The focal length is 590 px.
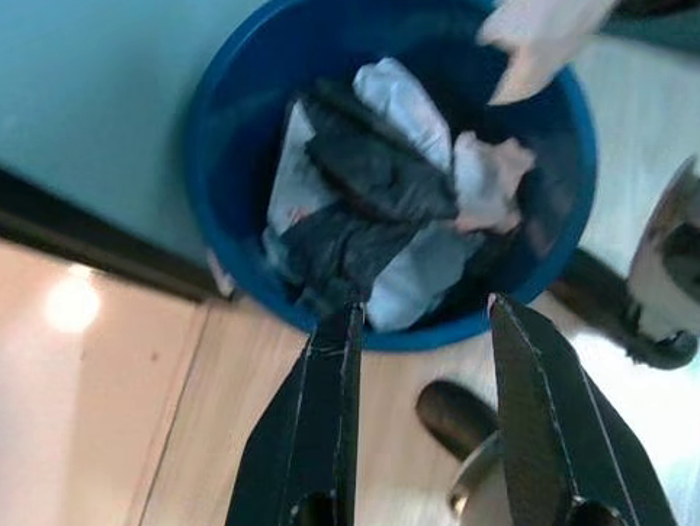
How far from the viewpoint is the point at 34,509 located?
26.24 inches

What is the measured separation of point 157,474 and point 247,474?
25.85 inches

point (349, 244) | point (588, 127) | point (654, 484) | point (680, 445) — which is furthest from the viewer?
point (680, 445)

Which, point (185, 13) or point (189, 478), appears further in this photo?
point (189, 478)

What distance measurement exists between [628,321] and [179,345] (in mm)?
473

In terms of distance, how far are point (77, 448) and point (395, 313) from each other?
0.415 meters

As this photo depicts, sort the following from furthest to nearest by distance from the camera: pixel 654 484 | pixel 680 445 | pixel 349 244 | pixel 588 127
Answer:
1. pixel 680 445
2. pixel 349 244
3. pixel 588 127
4. pixel 654 484

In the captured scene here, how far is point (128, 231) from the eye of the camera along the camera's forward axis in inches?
17.79

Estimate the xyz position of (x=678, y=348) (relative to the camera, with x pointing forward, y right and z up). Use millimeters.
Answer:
(550, 307, -79)

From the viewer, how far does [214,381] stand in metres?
0.672

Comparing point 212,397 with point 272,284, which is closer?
point 272,284

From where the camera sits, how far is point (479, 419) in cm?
56.7

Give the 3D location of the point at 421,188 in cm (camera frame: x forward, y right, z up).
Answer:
(48.9, 6.0, 6.3)

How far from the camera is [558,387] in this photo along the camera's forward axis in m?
0.080

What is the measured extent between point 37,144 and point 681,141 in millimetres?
678

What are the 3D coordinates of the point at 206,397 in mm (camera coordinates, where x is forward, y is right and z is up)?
(670, -161, -151)

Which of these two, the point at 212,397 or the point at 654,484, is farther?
the point at 212,397

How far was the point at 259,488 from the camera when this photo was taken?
7.0 cm

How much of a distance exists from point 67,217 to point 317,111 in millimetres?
235

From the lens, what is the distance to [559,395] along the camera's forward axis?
0.079 m

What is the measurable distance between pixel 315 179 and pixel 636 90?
1.449 feet

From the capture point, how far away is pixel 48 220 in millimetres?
358

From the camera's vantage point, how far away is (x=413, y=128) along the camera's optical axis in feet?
1.636
